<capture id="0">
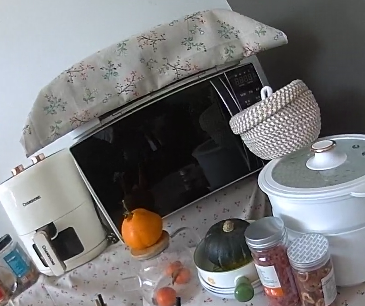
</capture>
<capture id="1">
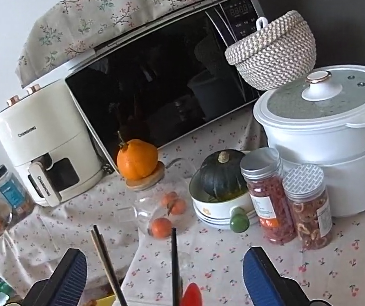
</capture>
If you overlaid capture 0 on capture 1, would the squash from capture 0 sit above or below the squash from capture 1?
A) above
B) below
B) below

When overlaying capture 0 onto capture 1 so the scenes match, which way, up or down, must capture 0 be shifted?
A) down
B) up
B) up

